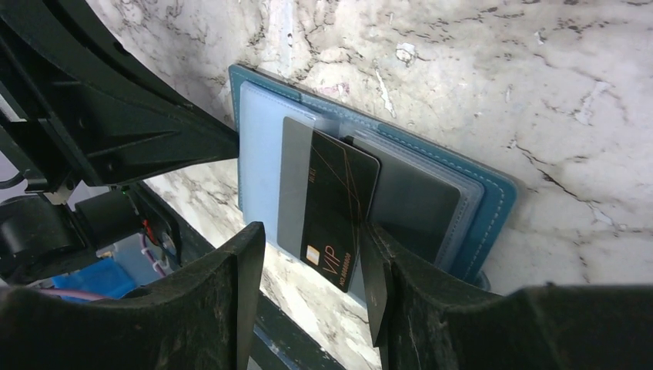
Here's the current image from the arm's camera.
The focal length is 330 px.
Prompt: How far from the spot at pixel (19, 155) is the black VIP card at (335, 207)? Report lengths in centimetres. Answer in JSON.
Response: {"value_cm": 15.4}

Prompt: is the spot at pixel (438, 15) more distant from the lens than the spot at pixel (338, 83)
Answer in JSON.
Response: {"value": false}

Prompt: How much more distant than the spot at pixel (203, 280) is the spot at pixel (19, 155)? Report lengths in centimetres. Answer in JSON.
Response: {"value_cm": 7.9}

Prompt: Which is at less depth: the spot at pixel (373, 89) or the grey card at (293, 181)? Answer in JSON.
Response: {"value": "spot at pixel (373, 89)"}

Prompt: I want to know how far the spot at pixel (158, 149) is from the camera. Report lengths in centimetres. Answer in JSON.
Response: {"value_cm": 19.4}

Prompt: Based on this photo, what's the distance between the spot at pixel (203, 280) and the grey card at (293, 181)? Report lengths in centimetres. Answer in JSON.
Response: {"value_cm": 9.9}

